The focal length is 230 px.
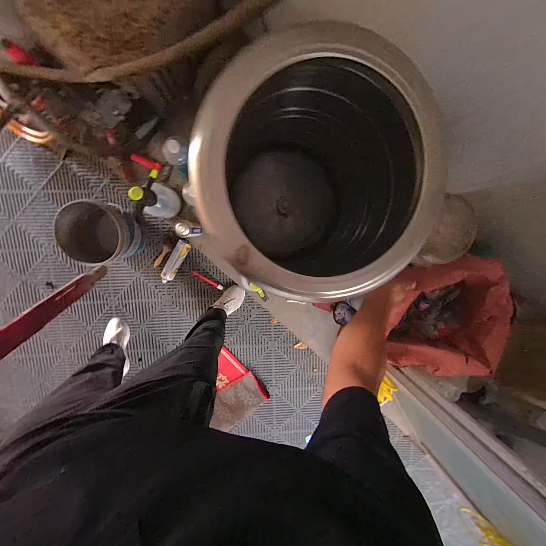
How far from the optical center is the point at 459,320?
40.56 inches

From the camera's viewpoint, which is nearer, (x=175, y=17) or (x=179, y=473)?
(x=179, y=473)

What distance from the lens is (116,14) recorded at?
0.585 metres

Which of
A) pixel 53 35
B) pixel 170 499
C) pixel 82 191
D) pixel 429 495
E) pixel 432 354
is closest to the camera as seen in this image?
pixel 170 499

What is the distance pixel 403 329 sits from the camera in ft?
3.727

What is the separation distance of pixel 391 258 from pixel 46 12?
1.012m

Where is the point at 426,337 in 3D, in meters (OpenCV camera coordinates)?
(0.712, 0.298, 1.070)

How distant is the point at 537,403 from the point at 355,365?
3.705 feet

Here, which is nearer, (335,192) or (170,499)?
(170,499)

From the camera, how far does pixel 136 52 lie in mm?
614

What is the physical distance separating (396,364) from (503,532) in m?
0.673

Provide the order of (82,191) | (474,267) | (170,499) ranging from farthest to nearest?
(82,191) > (474,267) > (170,499)

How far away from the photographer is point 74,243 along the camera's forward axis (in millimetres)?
995

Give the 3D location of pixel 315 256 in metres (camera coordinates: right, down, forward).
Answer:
(0.182, -0.070, 0.993)

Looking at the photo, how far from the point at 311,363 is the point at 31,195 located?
1.647 metres

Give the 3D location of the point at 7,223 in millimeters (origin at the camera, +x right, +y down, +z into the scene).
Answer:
(-1300, -241, 1133)

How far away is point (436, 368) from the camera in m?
0.963

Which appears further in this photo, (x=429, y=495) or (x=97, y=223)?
(x=429, y=495)

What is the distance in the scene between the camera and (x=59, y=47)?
59.2 centimetres

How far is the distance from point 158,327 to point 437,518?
1.938 metres

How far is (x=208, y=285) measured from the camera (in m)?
1.234

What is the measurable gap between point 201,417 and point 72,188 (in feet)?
4.116

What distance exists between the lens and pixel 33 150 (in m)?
1.064
